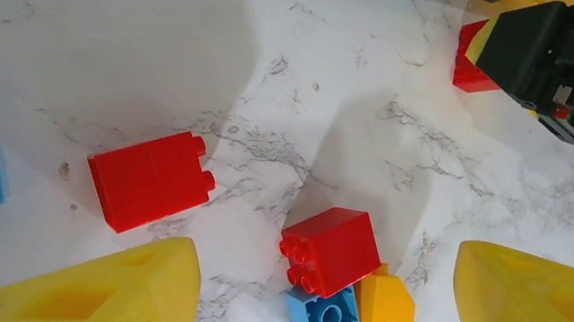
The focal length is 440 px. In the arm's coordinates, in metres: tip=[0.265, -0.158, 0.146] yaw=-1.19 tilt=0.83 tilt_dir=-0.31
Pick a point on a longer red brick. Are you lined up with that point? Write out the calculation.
Longer red brick: pixel (150, 180)
Going straight down, the gripper lands at: (184, 214)
Gap right in the image ≈ -0.014 m
Gap up in the image ≈ 0.014 m
Image right, in the arm's axes = (cos(yaw), sin(yaw)) = (cos(-1.19), sin(-1.19)) = (0.372, -0.928)
Image up, in the arm's axes = (-sin(yaw), cos(yaw)) = (0.928, 0.372)
Move = gap right * image right + gap up * image up = -0.014 * (0.372, -0.928) + 0.014 * (0.928, 0.372) = (0.008, 0.018) m
New position = tip + move = (0.265, -0.158) + (0.008, 0.018) = (0.273, -0.140) m
Distance to move = sqrt(0.008^2 + 0.018^2) = 0.01970 m
Lined up (within 0.02 m)? 0.01970 < 0.02, so yes
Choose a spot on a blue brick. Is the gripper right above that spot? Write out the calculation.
Blue brick: pixel (322, 320)
Going straight down, the gripper lands at: (184, 214)
Gap right in the image ≈ 0.076 m
Gap up in the image ≈ -0.060 m
Image right, in the arm's axes = (cos(yaw), sin(yaw)) = (cos(-1.19), sin(-1.19)) = (0.372, -0.928)
Image up, in the arm's axes = (-sin(yaw), cos(yaw)) = (0.928, 0.372)
Move = gap right * image right + gap up * image up = 0.076 * (0.372, -0.928) + (-0.060) * (0.928, 0.372) = (-0.027, -0.093) m
New position = tip + move = (0.265, -0.158) + (-0.027, -0.093) = (0.238, -0.251) m
Distance to move = sqrt((-0.027)^2 + (-0.093)^2) = 0.097 m
Lined up (within 0.02 m)? 0.097 >= 0.02, so no
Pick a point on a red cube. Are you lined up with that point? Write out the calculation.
Red cube: pixel (330, 251)
Going straight down, the gripper lands at: (184, 214)
Gap right in the image ≈ 0.074 m
Gap up in the image ≈ -0.022 m
Image right, in the arm's axes = (cos(yaw), sin(yaw)) = (cos(-1.19), sin(-1.19)) = (0.372, -0.928)
Image up, in the arm's axes = (-sin(yaw), cos(yaw)) = (0.928, 0.372)
Move = gap right * image right + gap up * image up = 0.074 * (0.372, -0.928) + (-0.022) * (0.928, 0.372) = (0.007, -0.077) m
New position = tip + move = (0.265, -0.158) + (0.007, -0.077) = (0.272, -0.235) m
Distance to move = sqrt(0.007^2 + (-0.077)^2) = 0.077 m
Lined up (within 0.02 m)? 0.077 >= 0.02, so no
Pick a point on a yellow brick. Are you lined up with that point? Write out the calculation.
Yellow brick: pixel (386, 301)
Going straight down, the gripper lands at: (184, 214)
Gap right in the image ≈ 0.110 m
Gap up in the image ≈ -0.053 m
Image right, in the arm's axes = (cos(yaw), sin(yaw)) = (cos(-1.19), sin(-1.19)) = (0.372, -0.928)
Image up, in the arm's axes = (-sin(yaw), cos(yaw)) = (0.928, 0.372)
Move = gap right * image right + gap up * image up = 0.110 * (0.372, -0.928) + (-0.053) * (0.928, 0.372) = (-0.008, -0.122) m
New position = tip + move = (0.265, -0.158) + (-0.008, -0.122) = (0.257, -0.280) m
Distance to move = sqrt((-0.008)^2 + (-0.122)^2) = 0.122 m
Lined up (within 0.02 m)? 0.122 >= 0.02, so no
